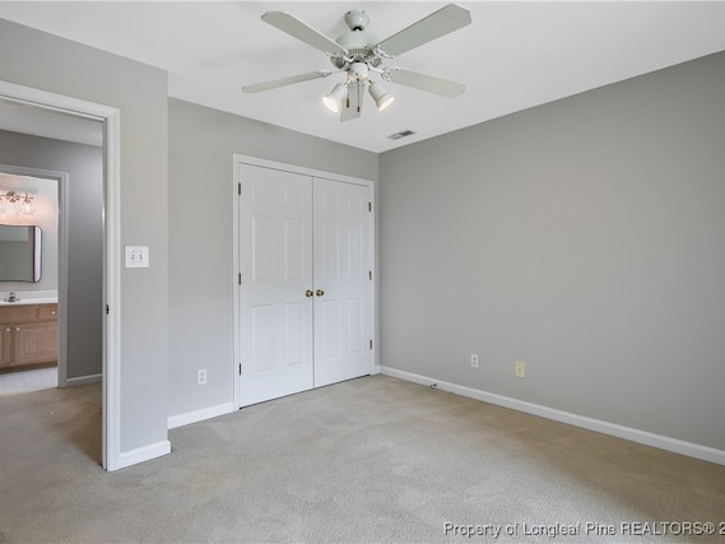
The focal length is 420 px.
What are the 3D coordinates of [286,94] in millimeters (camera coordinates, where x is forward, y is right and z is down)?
(2933, -543, -1250)

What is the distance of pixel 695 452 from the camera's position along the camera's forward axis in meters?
2.57

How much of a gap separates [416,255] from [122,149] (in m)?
2.67

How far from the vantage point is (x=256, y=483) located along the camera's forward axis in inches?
87.1

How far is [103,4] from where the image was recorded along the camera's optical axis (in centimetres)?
193

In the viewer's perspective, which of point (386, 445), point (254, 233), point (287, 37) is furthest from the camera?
point (254, 233)

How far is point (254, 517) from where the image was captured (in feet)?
6.29

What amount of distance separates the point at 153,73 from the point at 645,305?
11.2 feet

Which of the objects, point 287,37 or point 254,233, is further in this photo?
point 254,233

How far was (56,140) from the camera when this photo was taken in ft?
13.0

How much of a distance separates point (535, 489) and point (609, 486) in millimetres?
403

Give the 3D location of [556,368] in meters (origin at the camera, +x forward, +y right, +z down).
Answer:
(3.19, 1.45, 0.72)

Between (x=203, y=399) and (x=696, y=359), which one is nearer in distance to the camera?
(x=696, y=359)

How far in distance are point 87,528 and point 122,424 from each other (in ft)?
2.11

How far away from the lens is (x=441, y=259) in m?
3.93

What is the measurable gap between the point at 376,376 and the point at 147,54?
3.39 m

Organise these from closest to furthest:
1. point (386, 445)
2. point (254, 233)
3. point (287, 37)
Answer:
point (287, 37), point (386, 445), point (254, 233)

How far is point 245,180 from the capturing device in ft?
11.1

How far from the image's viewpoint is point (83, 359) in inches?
161

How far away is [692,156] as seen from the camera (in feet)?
8.43

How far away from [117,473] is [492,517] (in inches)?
78.7

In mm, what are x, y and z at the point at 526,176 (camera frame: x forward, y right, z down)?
(3330, 1285, -750)

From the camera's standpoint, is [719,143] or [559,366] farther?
[559,366]
